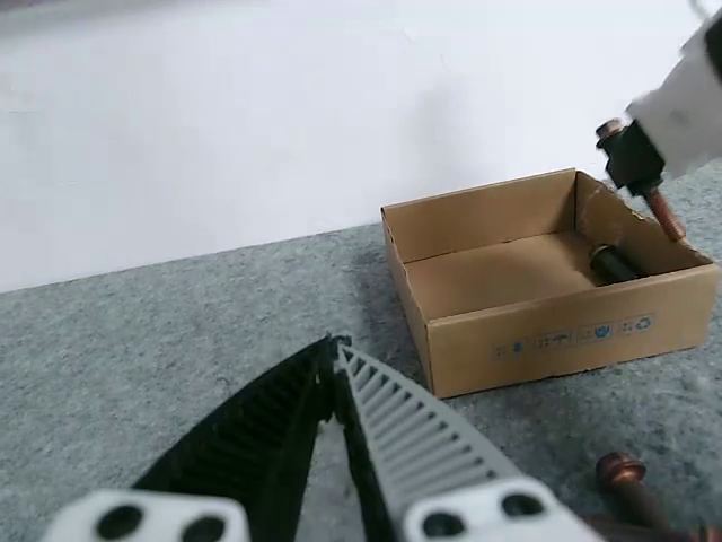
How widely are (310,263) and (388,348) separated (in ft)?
0.450

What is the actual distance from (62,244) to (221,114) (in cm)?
19.3

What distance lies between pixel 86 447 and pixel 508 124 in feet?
1.295

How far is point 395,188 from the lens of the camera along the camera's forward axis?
1.519ft

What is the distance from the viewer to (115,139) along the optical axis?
0.424 m

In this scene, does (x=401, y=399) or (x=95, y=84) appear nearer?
(x=401, y=399)

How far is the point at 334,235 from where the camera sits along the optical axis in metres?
0.471

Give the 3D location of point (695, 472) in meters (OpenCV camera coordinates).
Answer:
(0.143, 0.087, 0.217)

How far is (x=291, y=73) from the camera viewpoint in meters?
0.411

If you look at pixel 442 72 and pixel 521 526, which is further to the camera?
pixel 442 72

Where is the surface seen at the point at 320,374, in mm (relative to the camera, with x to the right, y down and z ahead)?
(-10, 25, 121)

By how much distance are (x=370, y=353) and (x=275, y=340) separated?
0.234ft

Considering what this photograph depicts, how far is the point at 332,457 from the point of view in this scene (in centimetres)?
25.9

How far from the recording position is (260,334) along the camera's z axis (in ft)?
1.184

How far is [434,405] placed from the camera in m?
0.103

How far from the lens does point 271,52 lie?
1.318 ft

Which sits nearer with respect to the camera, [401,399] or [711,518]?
[401,399]
